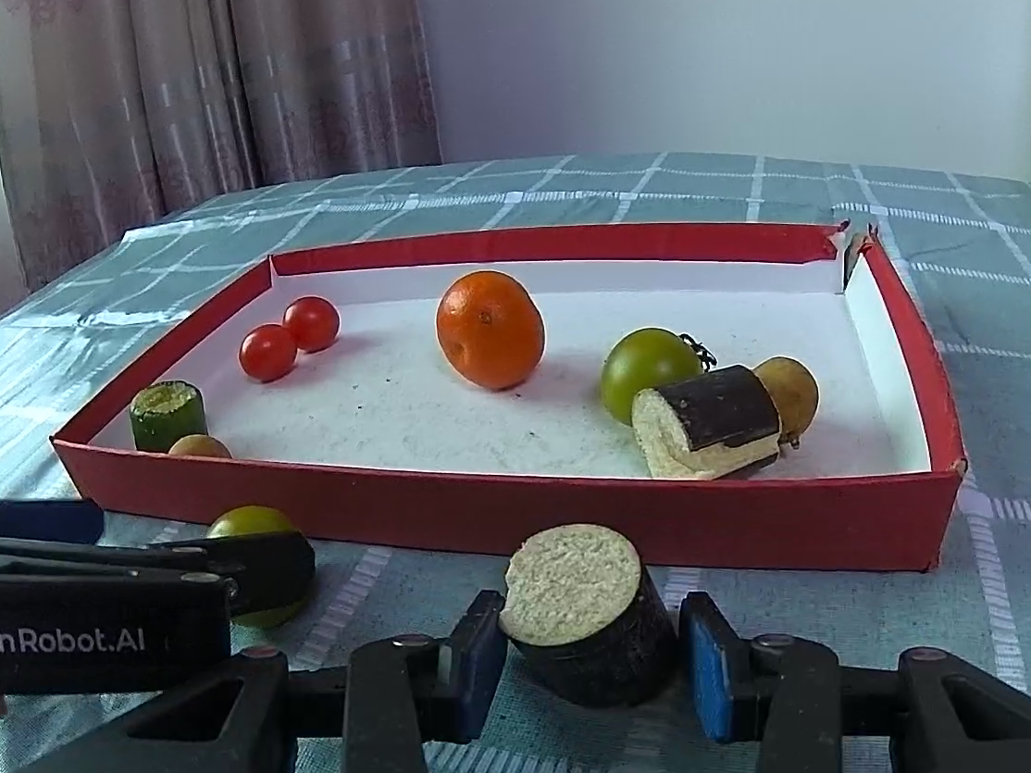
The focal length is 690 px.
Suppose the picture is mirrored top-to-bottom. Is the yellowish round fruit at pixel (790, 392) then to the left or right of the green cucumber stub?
Right.
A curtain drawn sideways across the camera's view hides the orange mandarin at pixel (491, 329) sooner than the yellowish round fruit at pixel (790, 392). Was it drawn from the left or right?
Left.
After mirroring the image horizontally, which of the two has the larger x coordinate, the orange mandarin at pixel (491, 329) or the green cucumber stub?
The green cucumber stub.
